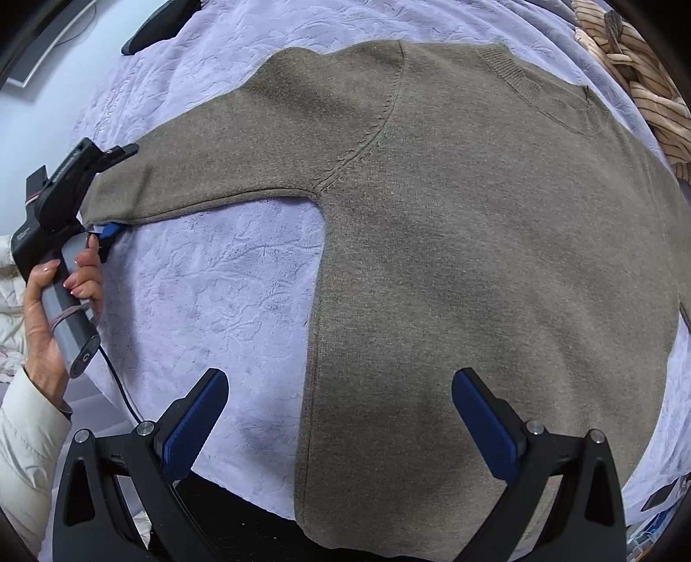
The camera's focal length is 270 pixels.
- Find the depth of pixel 229,125.
- The z-distance from the camera to pixel 229,125 is 19.0 cm.
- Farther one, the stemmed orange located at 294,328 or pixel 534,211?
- The camera can't see the stemmed orange from here.
- Tell me the distance between pixel 334,453 and pixel 481,137.
- The actual distance between pixel 334,453 and pixel 481,137 is close to 24.2 cm.
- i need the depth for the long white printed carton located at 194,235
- I'd need a view that shows the long white printed carton, and this one doesn't.
